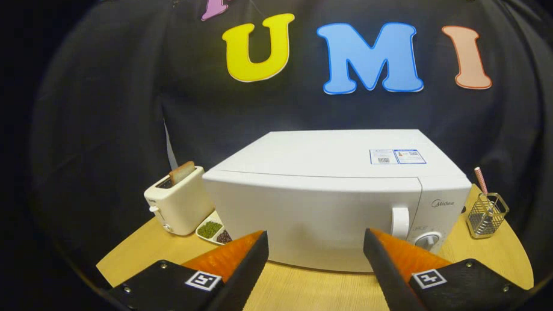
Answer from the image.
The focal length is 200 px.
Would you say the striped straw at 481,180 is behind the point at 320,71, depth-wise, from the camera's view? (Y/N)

N.

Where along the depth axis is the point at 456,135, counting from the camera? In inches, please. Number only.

17.7

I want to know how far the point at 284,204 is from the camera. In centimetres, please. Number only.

25.5

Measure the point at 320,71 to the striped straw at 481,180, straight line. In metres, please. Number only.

0.616

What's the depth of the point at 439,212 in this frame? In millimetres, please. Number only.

172

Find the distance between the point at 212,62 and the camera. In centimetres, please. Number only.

74.5

